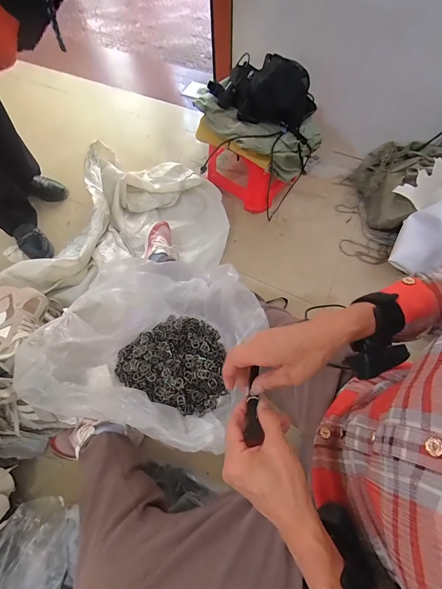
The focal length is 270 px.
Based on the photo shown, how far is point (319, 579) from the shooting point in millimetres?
226

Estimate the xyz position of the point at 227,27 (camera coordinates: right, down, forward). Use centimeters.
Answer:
(2.3, -94.9, 95.3)

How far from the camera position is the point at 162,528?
386 mm

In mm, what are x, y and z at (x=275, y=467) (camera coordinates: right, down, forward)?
(50, 161, 249)

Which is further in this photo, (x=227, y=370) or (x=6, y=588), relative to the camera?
(x=6, y=588)

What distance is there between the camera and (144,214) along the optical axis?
1052 mm

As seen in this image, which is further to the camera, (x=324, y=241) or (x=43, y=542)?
(x=324, y=241)

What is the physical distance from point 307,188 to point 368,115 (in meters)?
0.43

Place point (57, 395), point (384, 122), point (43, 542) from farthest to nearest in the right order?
1. point (384, 122)
2. point (43, 542)
3. point (57, 395)

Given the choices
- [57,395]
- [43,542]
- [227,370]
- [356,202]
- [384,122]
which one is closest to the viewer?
[227,370]

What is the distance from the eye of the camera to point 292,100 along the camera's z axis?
825mm

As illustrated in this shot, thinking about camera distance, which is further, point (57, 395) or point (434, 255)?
point (434, 255)

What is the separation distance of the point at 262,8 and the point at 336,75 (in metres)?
0.34

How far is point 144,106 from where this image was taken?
132.1 centimetres

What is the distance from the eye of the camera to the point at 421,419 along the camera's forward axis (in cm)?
21.0

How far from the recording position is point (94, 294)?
50.0cm

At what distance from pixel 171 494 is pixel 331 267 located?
85.9 centimetres

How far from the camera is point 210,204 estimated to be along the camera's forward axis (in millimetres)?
995

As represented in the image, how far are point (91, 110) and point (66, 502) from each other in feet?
5.63

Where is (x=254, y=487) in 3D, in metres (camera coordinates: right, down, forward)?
(0.030, 0.175, 0.244)

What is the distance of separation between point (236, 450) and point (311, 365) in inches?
4.46

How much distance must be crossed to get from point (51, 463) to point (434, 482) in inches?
34.05

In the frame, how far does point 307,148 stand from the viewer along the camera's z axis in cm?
87.9
